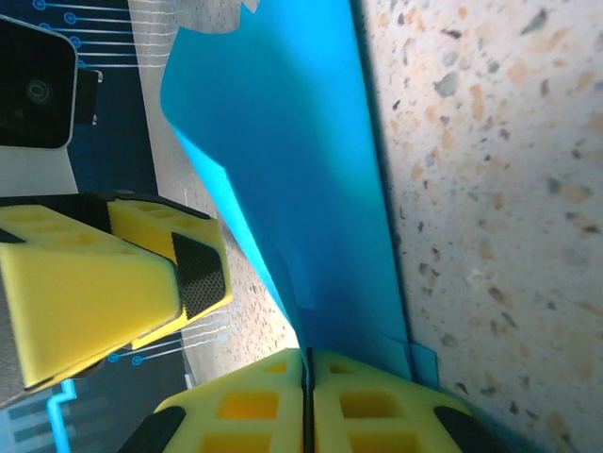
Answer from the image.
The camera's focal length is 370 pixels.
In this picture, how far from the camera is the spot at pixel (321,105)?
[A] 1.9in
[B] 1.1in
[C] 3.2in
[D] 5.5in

[C] 3.2in

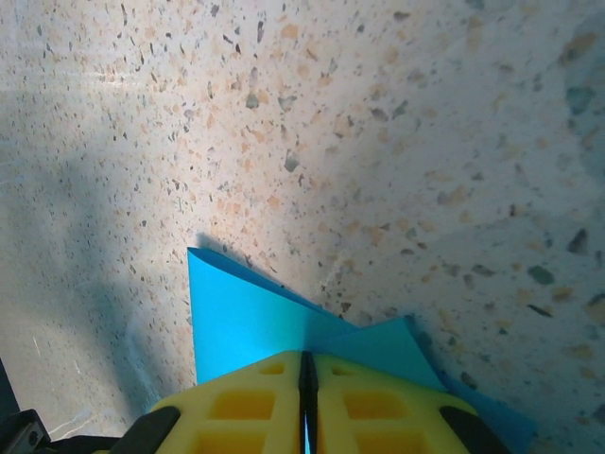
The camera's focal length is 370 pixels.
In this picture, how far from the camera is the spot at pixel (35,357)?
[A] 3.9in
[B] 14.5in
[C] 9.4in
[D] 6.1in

[B] 14.5in

